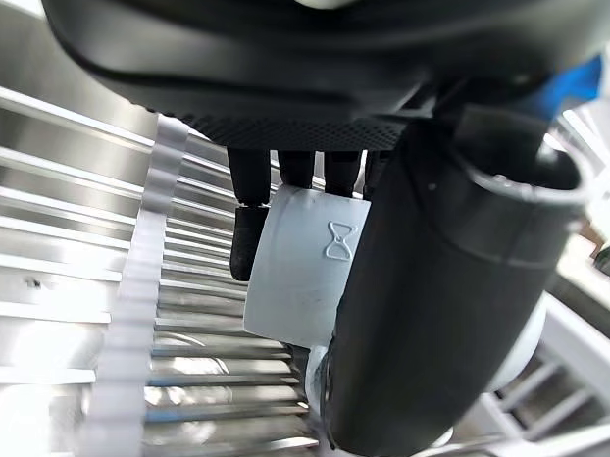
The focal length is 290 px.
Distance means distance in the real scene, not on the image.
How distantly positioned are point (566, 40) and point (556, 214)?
0.89 inches

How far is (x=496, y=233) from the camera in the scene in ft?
0.131

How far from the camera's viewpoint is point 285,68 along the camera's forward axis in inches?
1.73

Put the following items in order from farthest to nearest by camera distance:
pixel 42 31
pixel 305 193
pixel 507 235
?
pixel 42 31 → pixel 305 193 → pixel 507 235

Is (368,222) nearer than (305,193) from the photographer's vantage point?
Yes

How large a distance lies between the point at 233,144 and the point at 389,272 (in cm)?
5.7

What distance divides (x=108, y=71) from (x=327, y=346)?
94 mm

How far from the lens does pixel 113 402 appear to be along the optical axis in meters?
0.177

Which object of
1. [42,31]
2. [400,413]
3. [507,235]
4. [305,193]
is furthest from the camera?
[42,31]

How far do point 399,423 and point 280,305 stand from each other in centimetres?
5.3

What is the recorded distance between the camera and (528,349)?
10.6 centimetres

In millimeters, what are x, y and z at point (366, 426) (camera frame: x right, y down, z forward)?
(15, 47, 67)

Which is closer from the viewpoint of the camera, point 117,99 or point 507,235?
point 507,235

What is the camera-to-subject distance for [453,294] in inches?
1.76

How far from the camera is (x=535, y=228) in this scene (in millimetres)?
39

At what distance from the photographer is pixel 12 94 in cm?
21.6

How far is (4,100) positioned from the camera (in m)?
0.214

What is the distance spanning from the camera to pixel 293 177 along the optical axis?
130 millimetres

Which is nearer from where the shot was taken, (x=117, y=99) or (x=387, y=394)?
(x=387, y=394)

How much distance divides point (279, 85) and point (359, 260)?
35 millimetres

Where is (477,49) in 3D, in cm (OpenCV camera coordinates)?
(2.3, -2.3, 3.9)

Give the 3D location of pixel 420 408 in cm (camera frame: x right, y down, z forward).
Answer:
(2.4, 3.7, 5.8)

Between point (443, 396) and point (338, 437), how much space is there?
35mm
